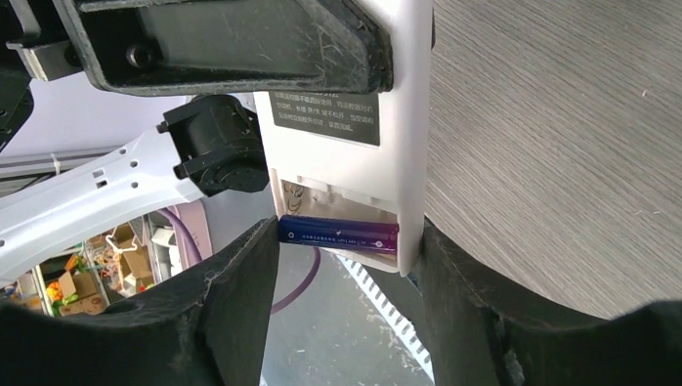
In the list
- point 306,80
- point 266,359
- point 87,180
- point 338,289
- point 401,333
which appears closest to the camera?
point 306,80

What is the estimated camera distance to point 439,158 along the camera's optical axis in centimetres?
35.0

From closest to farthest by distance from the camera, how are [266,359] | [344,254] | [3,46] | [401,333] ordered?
[344,254], [3,46], [401,333], [266,359]

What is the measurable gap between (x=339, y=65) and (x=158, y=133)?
32.1cm

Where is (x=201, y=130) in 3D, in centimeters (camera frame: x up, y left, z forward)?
(5.5, 12.1, 37.1)

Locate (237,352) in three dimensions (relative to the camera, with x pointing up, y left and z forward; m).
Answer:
(-0.037, 0.024, 0.100)

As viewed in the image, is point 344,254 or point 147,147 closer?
point 344,254

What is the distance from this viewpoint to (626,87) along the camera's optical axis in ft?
0.78

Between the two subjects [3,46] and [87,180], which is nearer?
[3,46]

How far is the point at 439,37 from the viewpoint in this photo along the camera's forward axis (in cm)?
32.7

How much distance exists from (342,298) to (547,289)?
243 millimetres

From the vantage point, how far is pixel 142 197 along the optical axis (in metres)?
0.36

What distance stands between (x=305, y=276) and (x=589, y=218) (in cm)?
35.3

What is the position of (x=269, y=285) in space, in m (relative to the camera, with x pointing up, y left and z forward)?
(-0.029, 0.022, 0.134)

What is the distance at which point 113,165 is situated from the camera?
1.192ft

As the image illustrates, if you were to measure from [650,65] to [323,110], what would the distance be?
0.707 ft

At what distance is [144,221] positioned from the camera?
850mm

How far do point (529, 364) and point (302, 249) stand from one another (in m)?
0.49

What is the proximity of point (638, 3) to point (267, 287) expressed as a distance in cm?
25.0

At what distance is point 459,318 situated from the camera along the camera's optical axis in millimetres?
91

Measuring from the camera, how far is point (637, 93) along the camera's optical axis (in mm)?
234

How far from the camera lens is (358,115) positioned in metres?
0.11

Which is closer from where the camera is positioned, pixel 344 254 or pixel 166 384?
pixel 166 384
